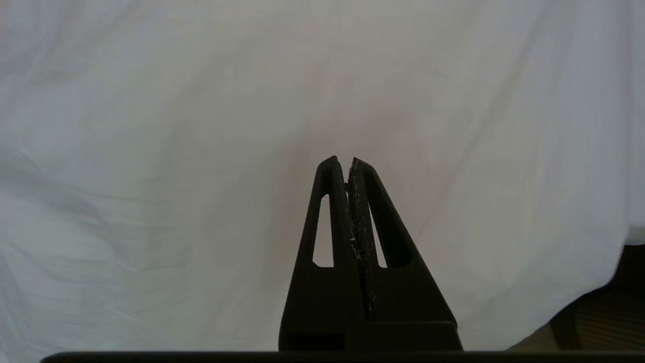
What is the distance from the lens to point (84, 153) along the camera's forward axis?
0.754ft

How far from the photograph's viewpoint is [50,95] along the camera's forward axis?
214mm

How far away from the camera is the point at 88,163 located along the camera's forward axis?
230 millimetres

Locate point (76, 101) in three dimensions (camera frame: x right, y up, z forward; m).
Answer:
(-0.165, 0.054, 0.215)

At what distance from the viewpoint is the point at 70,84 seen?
0.215m

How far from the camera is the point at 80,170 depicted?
9.04 inches

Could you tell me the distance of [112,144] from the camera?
0.229 metres

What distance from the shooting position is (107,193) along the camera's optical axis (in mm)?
229

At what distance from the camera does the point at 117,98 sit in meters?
0.227

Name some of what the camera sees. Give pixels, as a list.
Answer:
- duvet (201, 151)
